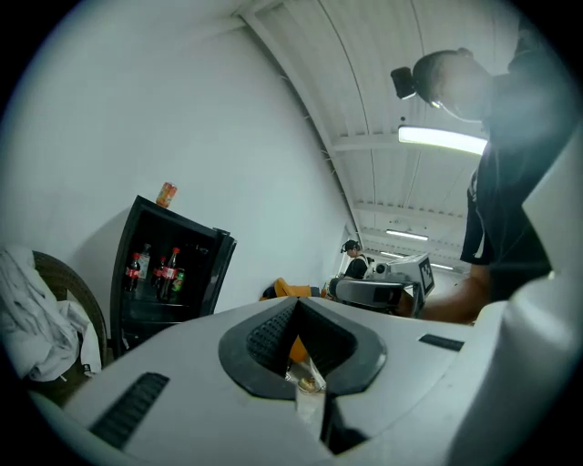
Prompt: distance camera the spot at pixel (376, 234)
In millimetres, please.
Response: Maybe 4151 mm.

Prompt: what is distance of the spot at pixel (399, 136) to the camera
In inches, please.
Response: Around 40.9 in.

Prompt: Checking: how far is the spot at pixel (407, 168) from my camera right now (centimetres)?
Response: 168.2 cm or so.

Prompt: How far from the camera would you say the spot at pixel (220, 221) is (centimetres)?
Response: Estimated at 90.3 cm.

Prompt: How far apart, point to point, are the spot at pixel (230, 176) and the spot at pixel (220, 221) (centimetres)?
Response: 33.6 cm or so.

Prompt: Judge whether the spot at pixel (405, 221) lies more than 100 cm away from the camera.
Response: yep

